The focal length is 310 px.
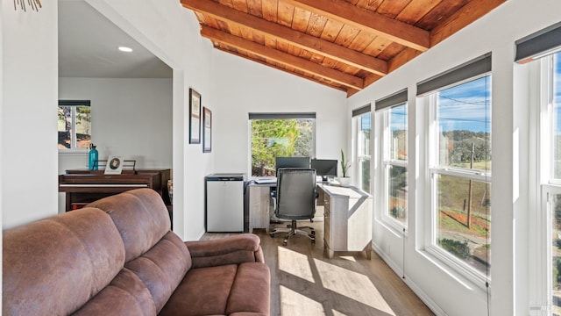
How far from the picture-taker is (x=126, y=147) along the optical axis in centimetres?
486

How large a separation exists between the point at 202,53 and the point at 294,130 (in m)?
2.02

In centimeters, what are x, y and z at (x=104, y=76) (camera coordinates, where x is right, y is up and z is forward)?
(-272, 126, 472)

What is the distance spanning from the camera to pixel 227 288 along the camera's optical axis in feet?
6.00

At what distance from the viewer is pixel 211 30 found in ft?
14.3

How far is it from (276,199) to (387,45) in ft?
7.89

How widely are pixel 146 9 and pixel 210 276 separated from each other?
6.67ft

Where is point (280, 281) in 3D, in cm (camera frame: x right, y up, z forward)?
(0, -122, 302)

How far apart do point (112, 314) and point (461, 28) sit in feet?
8.64

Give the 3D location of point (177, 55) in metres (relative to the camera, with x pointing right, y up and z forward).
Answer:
(-1.07, 1.06, 3.17)

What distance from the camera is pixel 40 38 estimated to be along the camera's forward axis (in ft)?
4.19

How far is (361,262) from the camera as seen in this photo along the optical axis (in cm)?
352

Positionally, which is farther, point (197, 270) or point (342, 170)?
point (342, 170)

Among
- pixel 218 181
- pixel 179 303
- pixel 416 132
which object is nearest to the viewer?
pixel 179 303

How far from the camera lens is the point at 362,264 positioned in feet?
11.4

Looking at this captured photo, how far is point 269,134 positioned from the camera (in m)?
5.51

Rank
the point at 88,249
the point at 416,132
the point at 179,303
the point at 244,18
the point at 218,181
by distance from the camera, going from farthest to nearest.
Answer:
the point at 218,181 > the point at 244,18 > the point at 416,132 > the point at 179,303 > the point at 88,249

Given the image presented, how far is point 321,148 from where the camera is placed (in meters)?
5.48

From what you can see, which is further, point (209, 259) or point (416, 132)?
point (416, 132)

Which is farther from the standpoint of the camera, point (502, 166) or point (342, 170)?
point (342, 170)

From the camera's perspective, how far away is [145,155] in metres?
4.89

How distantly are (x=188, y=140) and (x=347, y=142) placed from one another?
9.67 ft

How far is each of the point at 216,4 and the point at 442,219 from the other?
320 centimetres
